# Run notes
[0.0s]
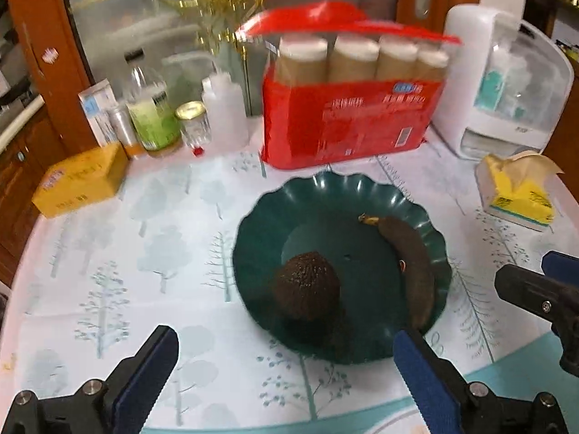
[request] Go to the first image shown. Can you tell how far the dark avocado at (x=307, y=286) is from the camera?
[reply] About 9 in.
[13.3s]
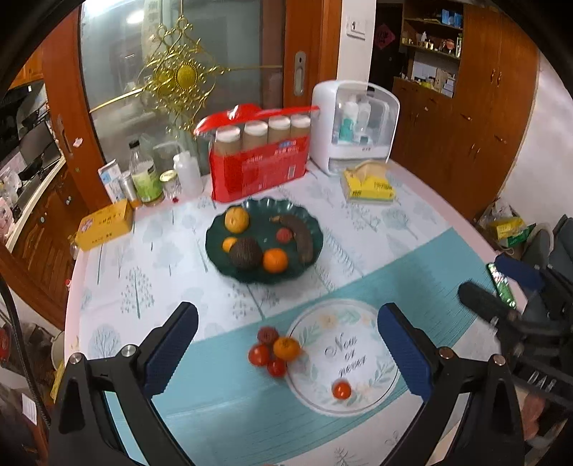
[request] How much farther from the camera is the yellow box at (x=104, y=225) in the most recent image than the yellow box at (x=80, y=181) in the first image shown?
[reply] 3 in.
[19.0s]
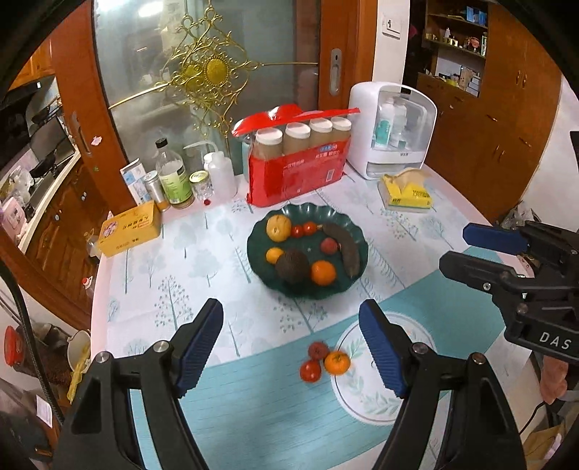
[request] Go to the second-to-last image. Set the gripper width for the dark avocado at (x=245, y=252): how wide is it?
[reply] About 2 in.
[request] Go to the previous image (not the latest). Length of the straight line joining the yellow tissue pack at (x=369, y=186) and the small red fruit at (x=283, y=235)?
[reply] About 11 in.
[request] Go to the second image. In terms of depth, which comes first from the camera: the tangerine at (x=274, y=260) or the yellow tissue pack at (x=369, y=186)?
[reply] The tangerine.
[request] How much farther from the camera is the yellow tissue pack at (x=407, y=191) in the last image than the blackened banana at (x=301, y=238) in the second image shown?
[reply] 3 in.
